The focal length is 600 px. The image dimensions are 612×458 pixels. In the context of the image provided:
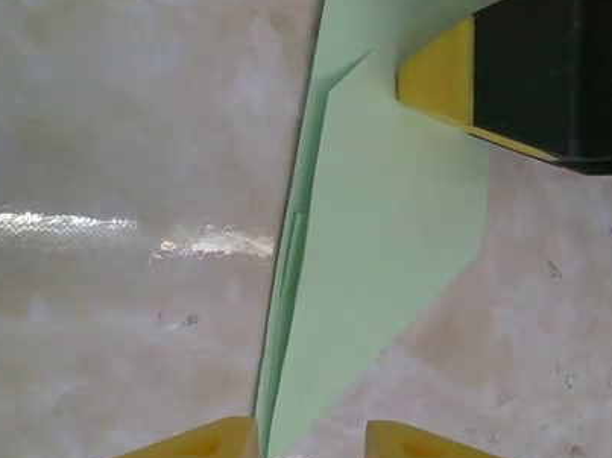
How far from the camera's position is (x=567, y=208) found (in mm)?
284

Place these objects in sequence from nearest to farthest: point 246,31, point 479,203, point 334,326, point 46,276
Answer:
point 46,276 < point 246,31 < point 334,326 < point 479,203

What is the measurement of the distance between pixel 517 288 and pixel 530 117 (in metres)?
0.10

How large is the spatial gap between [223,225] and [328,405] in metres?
0.08

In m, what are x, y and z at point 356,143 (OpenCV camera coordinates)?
(0.018, -0.031, 0.217)

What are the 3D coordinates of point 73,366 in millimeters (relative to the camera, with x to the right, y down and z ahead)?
(-65, 38, 167)

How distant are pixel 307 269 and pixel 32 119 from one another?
9.8cm

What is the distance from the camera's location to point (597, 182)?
0.30m

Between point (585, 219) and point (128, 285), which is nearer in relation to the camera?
point (128, 285)

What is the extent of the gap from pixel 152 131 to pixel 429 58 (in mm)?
97

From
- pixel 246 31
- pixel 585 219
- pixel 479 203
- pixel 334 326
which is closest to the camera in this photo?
pixel 246 31

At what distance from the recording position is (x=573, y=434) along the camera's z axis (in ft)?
0.95

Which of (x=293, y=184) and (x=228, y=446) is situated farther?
(x=293, y=184)

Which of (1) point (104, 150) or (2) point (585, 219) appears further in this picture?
(2) point (585, 219)

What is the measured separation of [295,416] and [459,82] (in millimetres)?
125

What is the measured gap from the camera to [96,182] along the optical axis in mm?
169

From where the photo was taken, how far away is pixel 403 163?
229 millimetres

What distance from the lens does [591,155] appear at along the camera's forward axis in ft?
0.59

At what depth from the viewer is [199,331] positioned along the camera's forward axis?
0.611 ft

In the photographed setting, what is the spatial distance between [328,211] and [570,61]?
3.54 inches

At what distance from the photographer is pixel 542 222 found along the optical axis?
27.4 centimetres

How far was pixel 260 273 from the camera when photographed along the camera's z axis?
197mm

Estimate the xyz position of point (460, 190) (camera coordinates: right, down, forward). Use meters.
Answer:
(0.064, -0.016, 0.245)
